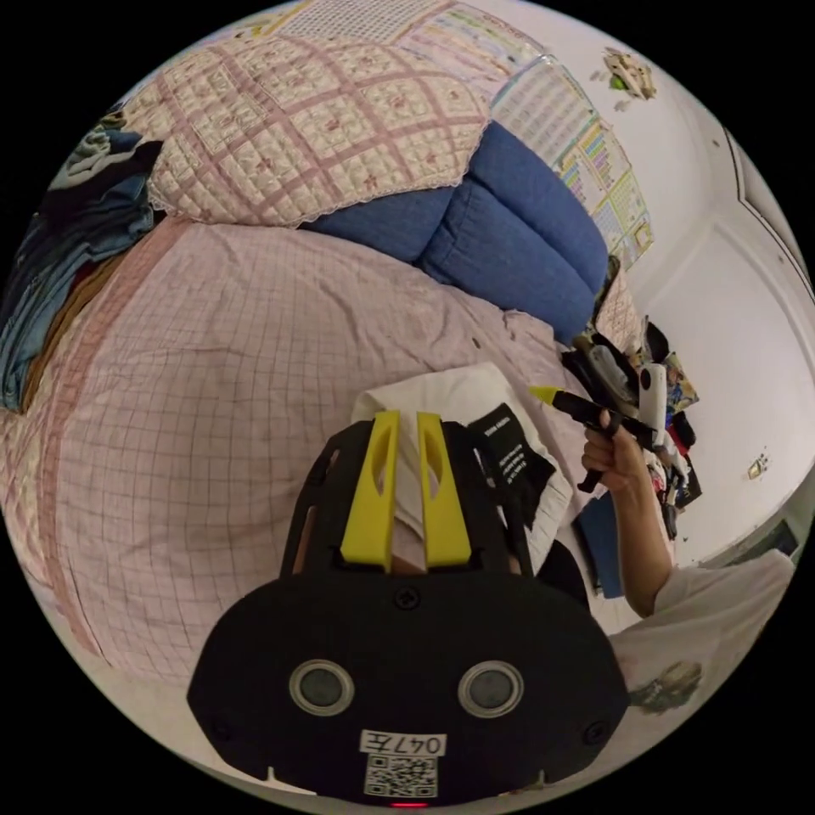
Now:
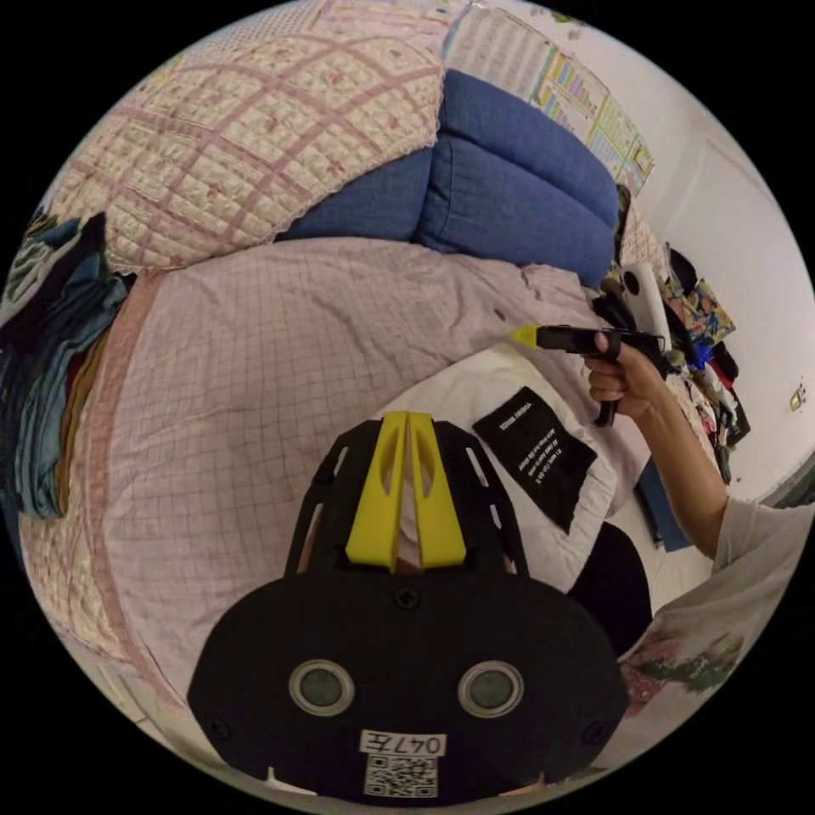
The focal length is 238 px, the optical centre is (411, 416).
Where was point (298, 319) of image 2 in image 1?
[305, 297]
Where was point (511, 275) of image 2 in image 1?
[493, 314]
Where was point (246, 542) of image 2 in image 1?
[213, 470]
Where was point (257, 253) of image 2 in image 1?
[280, 233]
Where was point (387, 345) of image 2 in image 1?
[378, 339]
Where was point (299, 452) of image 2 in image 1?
[285, 402]
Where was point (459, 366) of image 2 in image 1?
[436, 370]
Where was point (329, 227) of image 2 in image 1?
[348, 231]
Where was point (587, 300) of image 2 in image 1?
[556, 351]
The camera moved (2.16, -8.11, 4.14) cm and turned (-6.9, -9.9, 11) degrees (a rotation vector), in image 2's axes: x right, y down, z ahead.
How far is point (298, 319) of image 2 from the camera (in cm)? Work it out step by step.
In image 1: (305, 297)
Lens distortion: too large to triangulate
Estimated depth: about 42.6 cm
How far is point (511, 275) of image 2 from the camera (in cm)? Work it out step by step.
In image 1: (493, 314)
Lens distortion: too large to triangulate
Estimated depth: about 83.5 cm
